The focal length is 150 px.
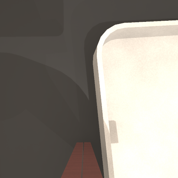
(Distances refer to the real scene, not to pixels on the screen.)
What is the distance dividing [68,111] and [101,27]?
63 mm

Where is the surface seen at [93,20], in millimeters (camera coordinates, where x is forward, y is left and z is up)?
(106, -3, 48)

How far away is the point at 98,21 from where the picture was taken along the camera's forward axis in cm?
10.7

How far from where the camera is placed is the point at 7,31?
0.10m

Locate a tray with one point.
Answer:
(154,99)

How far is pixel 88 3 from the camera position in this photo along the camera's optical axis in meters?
0.11

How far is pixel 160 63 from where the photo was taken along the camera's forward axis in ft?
0.35

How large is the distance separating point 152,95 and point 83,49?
2.22 inches

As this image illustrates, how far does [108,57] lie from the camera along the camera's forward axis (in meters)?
0.10

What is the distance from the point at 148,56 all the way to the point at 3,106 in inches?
4.00

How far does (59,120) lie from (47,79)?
28mm

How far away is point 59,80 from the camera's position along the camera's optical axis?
0.10 meters

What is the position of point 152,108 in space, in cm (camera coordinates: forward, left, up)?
(10.3, -4.3, -1.3)

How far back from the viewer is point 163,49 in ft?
0.35

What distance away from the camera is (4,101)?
0.10m
